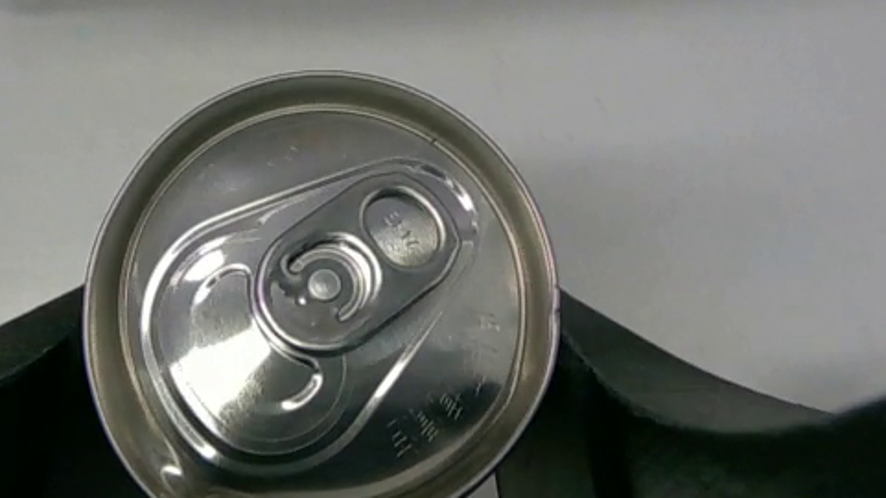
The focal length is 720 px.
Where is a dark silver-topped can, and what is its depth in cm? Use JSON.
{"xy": [323, 301], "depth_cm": 8.8}
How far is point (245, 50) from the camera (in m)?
0.336
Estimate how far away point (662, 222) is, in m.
0.317
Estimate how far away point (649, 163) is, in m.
0.328
